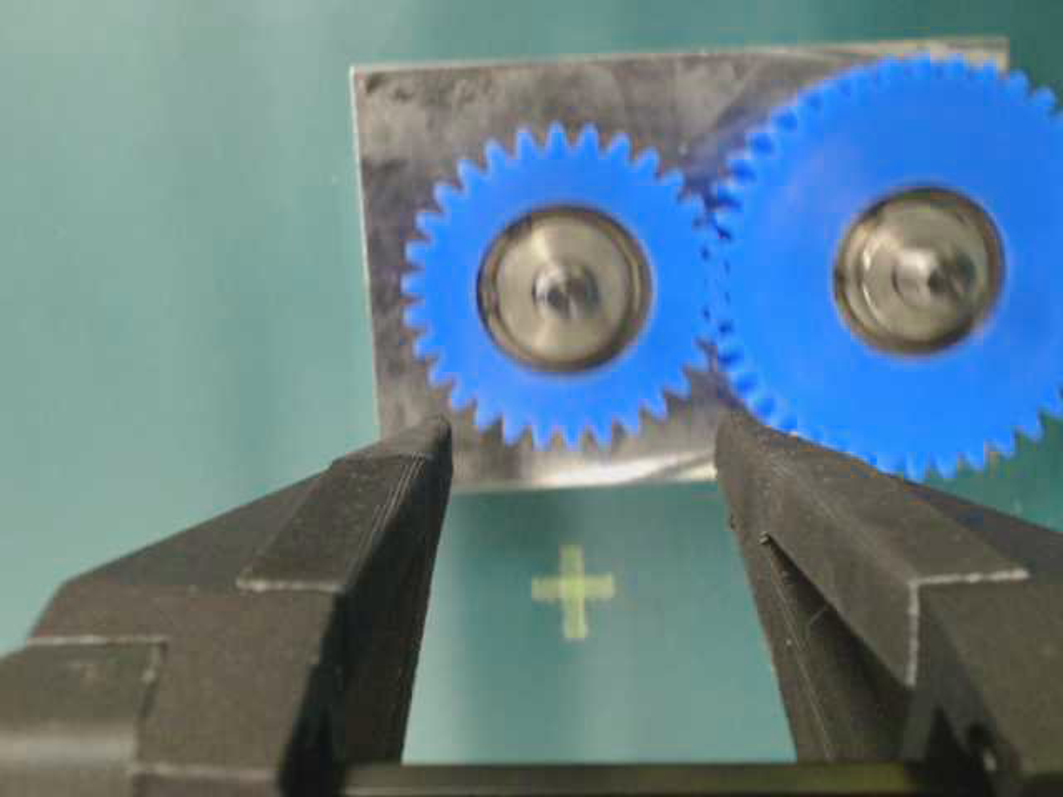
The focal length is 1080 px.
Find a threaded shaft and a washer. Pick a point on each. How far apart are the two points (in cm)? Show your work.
Threaded shaft: at (567, 293), depth ≈ 20.1 cm
Washer: at (512, 299), depth ≈ 21.4 cm
Gap in the image plane ≈ 1.0 cm
Depth gap = 21.4 − 20.1 = 1.3 cm
Straight-line distance = √(gap in the image plane² + depth gap²) = √(1.0² + 1.3²) = 1.6 cm
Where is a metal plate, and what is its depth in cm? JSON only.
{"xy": [399, 117], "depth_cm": 24.6}
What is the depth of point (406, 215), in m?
0.250
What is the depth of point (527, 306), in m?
0.213
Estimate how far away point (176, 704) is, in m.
0.078
